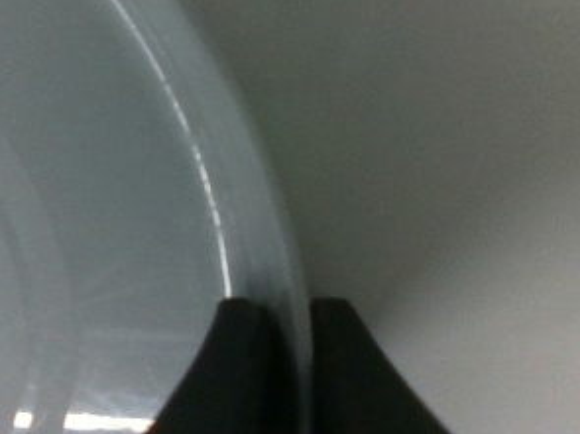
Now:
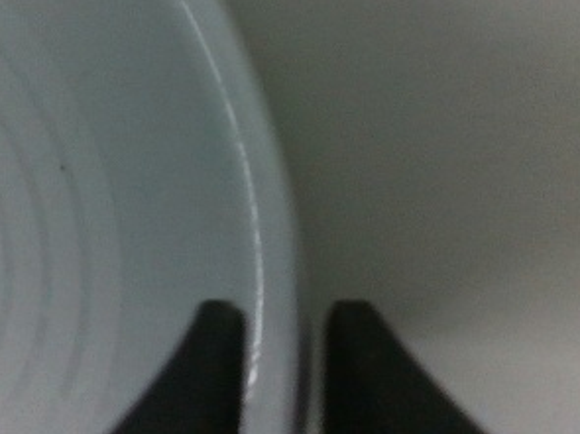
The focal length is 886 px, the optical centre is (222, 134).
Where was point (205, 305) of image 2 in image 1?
on the gripper
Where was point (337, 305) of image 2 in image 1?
on the gripper
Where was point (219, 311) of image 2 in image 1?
on the gripper
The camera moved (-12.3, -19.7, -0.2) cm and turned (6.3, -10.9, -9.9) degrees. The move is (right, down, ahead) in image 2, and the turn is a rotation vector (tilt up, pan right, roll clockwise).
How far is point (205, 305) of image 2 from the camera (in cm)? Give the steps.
Same point in image 1: it moves with the camera, so can't triangulate
Depth by eye ≈ 11.5 cm
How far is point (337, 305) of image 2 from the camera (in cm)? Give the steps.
Same point in image 1: it moves with the camera, so can't triangulate
Depth by eye ≈ 11.6 cm
